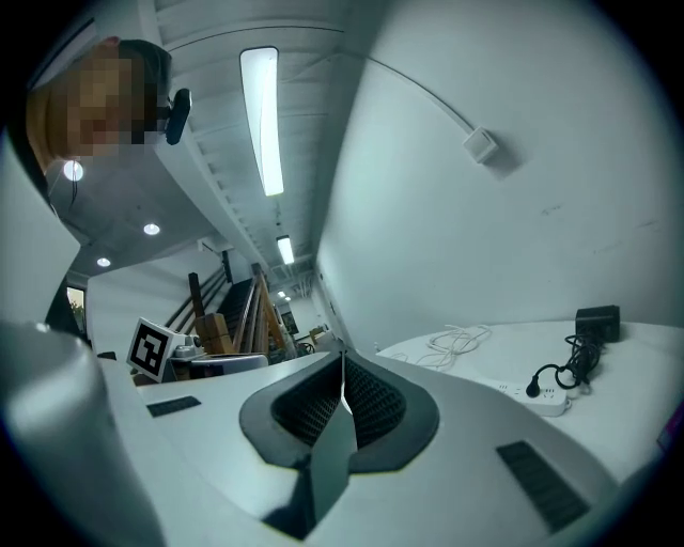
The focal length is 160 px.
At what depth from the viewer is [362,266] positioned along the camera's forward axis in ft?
4.941

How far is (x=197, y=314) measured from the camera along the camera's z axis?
2.334 meters

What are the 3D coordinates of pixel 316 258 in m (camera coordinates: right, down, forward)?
(-0.556, -0.324, 3.471)

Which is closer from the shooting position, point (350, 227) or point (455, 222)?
point (455, 222)

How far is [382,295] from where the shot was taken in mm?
1335

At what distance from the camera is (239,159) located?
3.882ft

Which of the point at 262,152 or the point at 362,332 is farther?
the point at 362,332

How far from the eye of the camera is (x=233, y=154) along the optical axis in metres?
1.098

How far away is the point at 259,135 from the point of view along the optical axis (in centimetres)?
79.4

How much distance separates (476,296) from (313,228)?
8.814 ft

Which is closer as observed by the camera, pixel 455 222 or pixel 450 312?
pixel 455 222

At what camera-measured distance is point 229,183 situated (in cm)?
135.3

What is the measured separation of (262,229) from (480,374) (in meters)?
2.822

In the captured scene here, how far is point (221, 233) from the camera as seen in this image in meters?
1.709

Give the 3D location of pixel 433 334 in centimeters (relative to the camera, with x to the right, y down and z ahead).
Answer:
(44.8, 30.6, 70.9)

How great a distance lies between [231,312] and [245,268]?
172.8 centimetres

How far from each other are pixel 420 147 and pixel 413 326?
1037 millimetres

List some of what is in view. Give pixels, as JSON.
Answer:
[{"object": "strip", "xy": [547, 399]}, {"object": "dryer", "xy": [597, 322]}]
